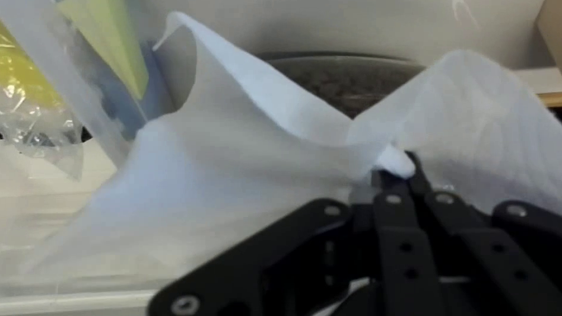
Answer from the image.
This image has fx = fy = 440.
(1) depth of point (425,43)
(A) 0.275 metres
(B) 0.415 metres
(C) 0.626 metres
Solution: (A)
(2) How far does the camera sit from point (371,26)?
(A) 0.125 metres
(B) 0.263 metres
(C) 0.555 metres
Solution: (B)
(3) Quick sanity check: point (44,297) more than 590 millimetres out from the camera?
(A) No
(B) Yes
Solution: (A)
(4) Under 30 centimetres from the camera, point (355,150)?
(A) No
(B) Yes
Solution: (B)
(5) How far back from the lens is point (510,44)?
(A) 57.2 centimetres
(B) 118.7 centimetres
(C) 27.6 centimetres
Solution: (C)
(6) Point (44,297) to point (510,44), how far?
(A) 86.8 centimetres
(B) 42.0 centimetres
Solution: (B)
